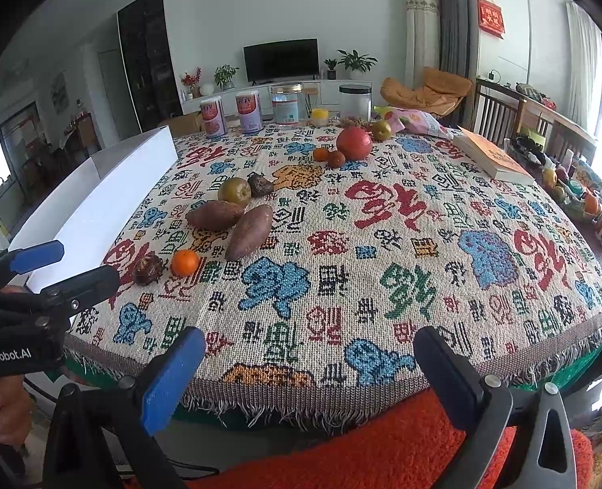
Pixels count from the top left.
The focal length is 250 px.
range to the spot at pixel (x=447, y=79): 164 cm
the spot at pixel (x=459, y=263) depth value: 24 cm
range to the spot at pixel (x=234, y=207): 30 cm
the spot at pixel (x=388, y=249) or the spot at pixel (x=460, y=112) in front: The spot at pixel (x=388, y=249)
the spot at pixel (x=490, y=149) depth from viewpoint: 44 cm
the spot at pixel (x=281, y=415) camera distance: 17 cm
